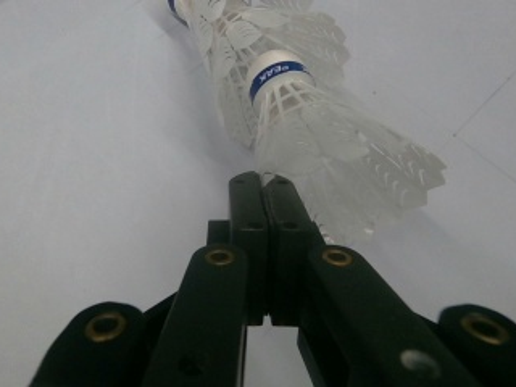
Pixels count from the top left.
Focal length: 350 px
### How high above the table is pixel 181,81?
0.000 m.

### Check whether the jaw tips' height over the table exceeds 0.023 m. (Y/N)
Y.

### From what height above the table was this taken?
0.154 m.

